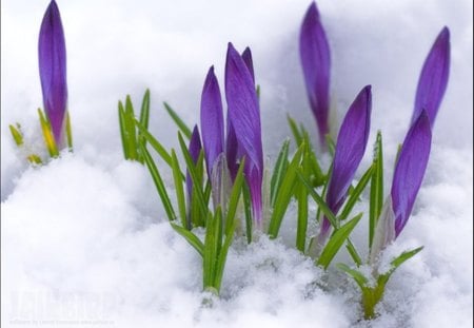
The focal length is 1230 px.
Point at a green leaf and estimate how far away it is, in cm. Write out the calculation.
Location: (376, 188)
Opposite edges: (371, 247), (379, 131)
Apparent size = √((379 - 371)² + (247 - 131)²) = 116 px
Actual size ≈ 4.5 cm
Distance from the camera = focal length × actual size / apparent size = 1230 × 4.5 / 116 = 47.7 cm
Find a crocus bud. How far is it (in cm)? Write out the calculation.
Location: (244, 123)
Opposite edges: (230, 43), (259, 225)
Apparent size = √((259 - 230)² + (225 - 43)²) = 184 px
Actual size ≈ 6.7 cm
Distance from the camera = focal length × actual size / apparent size = 1230 × 6.7 / 184 = 44.8 cm
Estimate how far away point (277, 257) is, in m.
0.476
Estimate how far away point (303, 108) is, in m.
0.590
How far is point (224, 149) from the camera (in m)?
0.476
